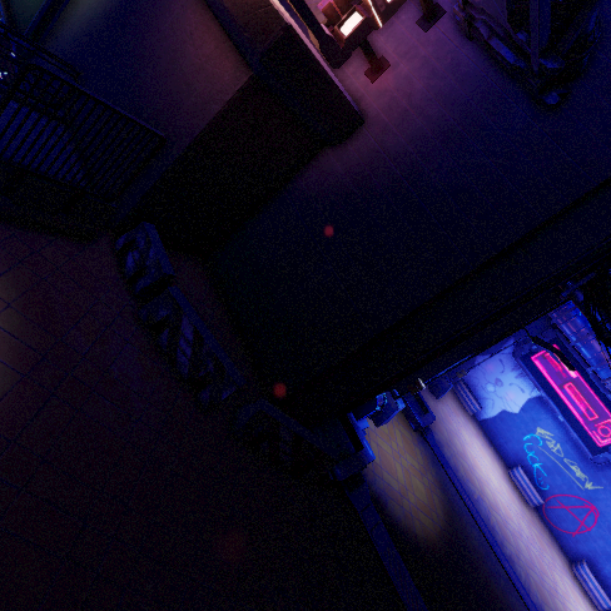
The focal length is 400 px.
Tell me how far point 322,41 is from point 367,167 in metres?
2.73

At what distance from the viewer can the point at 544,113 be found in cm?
764

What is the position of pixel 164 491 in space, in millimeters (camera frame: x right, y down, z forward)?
(-2232, 2944, 6414)

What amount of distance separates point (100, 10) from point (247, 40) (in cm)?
618

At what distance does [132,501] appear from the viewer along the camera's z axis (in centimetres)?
592

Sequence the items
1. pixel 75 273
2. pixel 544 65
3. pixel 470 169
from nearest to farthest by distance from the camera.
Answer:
pixel 544 65, pixel 75 273, pixel 470 169

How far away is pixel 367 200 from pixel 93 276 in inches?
240

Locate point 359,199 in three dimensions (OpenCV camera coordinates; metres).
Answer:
(1.29, -2.51, 9.43)

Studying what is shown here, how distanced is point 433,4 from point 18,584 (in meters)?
12.0

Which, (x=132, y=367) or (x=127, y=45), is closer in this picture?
(x=132, y=367)

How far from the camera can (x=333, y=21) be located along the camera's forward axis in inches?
380

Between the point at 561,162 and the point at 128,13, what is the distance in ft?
34.3

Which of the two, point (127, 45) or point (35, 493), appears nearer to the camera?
point (35, 493)

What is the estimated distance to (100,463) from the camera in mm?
5893

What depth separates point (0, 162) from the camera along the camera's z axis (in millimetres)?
6374

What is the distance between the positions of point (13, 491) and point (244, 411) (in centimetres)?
422

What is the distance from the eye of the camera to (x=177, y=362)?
26.7 ft

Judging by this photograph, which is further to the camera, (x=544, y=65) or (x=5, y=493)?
(x=544, y=65)

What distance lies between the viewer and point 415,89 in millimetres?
9008

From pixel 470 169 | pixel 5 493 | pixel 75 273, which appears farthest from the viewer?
pixel 470 169

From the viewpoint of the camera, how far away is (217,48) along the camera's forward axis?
26.3ft

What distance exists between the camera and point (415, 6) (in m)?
9.20

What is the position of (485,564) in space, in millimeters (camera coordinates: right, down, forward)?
(6287, 9037, 14123)
